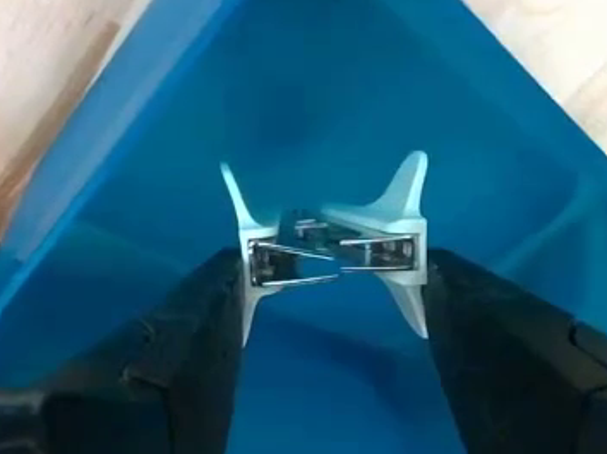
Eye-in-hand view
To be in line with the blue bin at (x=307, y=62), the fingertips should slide 3 millimeters to the left.
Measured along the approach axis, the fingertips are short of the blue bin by 59 millimeters.
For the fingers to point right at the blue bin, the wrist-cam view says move up.
